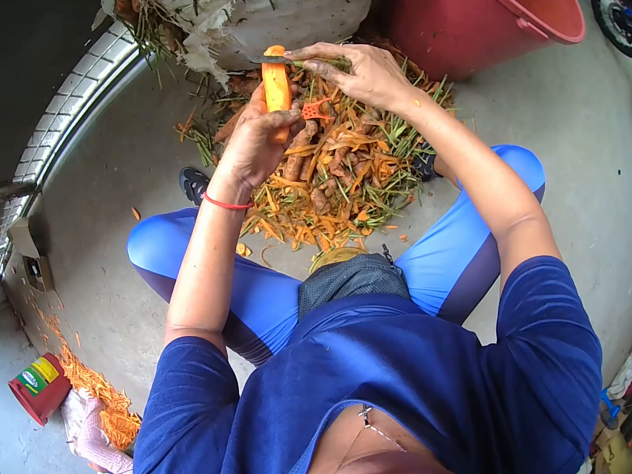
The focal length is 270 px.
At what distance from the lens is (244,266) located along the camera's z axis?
0.432 meters

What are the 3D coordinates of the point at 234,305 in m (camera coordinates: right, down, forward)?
(-0.127, 0.107, 0.392)

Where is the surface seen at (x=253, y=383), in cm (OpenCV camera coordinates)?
(-5.8, 14.2, 22.5)

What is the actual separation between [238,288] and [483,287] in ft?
1.354

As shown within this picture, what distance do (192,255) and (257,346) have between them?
0.202 metres

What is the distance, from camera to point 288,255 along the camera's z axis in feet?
2.858

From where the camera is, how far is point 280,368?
24.0 centimetres

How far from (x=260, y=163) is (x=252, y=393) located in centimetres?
24.4

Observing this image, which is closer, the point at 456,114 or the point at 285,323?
the point at 285,323

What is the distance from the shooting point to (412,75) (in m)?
0.652

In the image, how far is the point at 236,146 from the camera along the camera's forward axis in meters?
0.267

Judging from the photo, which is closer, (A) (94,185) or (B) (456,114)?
(B) (456,114)

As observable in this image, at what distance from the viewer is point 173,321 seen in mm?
290

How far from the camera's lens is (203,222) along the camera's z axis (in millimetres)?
295

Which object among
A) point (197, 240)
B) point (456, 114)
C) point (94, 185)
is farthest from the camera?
point (94, 185)

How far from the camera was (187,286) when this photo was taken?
0.293m

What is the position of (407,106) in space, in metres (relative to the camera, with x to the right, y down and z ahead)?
(0.109, -0.151, 0.269)

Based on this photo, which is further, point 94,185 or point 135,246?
point 94,185

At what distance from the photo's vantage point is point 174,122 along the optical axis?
756 millimetres

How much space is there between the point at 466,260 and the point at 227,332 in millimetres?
407

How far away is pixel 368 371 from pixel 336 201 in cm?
57.3

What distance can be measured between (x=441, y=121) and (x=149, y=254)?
1.349ft

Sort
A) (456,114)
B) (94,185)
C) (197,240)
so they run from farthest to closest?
(94,185) → (456,114) → (197,240)
